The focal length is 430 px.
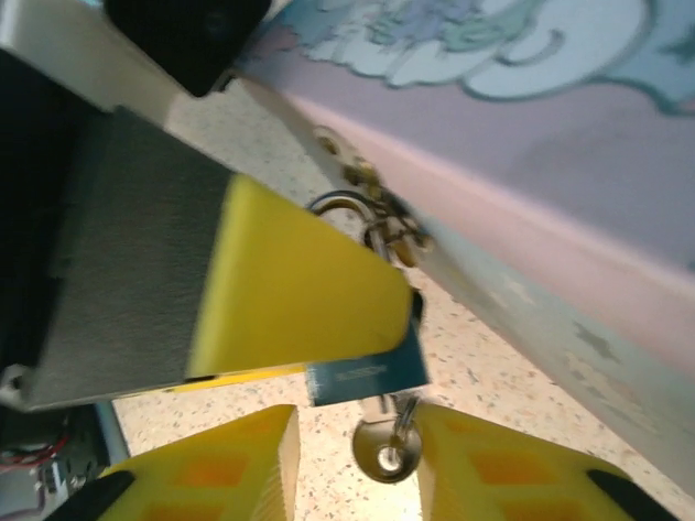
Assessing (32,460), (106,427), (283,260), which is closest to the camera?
(283,260)

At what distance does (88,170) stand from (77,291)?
0.03 meters

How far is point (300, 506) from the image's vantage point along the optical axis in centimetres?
23.2

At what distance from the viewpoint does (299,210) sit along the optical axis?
0.08 metres

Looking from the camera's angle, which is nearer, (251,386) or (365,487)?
(365,487)

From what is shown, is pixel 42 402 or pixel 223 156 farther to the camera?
pixel 223 156

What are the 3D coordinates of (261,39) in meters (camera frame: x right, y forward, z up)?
(-0.025, 0.123, 0.063)

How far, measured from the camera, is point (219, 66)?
12.8 centimetres

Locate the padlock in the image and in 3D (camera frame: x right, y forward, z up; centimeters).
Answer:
(365,377), at (0.3, 8.4, -2.3)

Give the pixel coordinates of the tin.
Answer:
(524,162)

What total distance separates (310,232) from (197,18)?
7.9cm

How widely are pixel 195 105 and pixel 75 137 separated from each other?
0.34m

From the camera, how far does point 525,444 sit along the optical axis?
7.1 centimetres

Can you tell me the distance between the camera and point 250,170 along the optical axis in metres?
0.32

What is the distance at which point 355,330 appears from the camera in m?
0.08

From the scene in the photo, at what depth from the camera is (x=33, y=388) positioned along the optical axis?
79 millimetres

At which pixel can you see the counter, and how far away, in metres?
(480, 361), 0.182 metres

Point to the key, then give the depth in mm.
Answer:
[383, 451], 86 mm

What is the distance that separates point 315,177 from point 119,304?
0.671 ft

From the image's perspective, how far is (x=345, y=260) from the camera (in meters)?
0.08

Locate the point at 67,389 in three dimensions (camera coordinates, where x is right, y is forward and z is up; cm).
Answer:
(-5.0, 7.7, -2.3)
